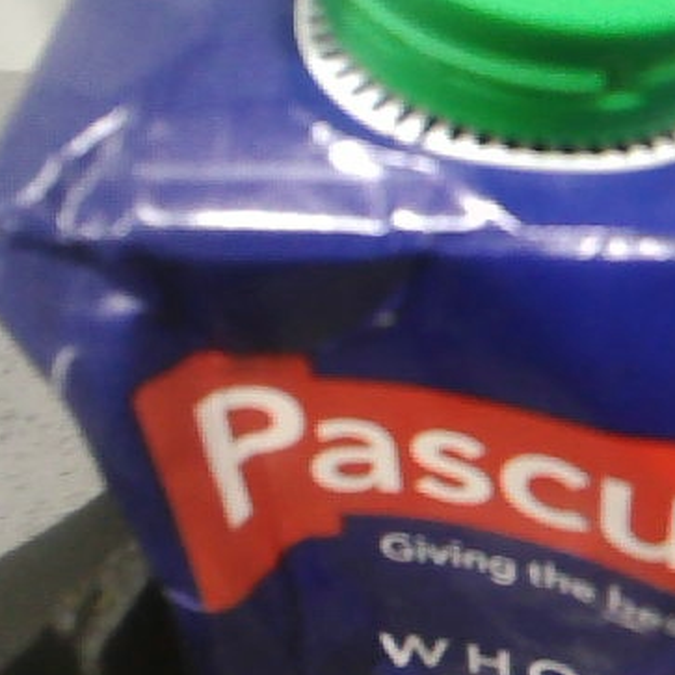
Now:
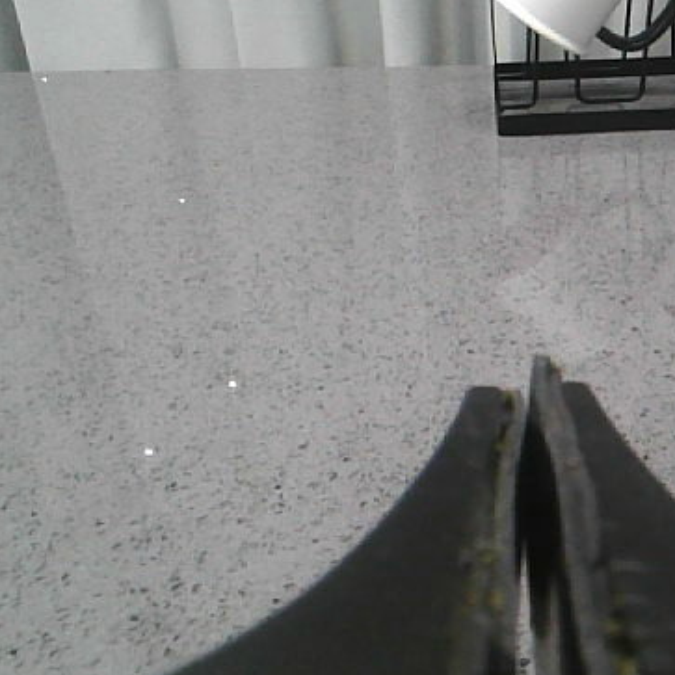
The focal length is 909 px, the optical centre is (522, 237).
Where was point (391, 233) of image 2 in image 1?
hidden
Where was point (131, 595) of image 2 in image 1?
out of view
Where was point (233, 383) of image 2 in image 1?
out of view
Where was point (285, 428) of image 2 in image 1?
out of view
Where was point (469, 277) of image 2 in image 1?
out of view
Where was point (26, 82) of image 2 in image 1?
out of view
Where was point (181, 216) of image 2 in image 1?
out of view
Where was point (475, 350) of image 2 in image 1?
out of view
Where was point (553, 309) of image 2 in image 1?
out of view
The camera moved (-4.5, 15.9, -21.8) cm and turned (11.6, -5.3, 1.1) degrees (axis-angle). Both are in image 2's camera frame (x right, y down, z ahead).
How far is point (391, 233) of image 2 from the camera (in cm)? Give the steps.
Same point in image 1: hidden, so can't triangulate
Depth ≈ 45.1 cm
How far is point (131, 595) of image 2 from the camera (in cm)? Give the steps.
Same point in image 1: out of view, so can't triangulate
Depth ≈ 24.5 cm
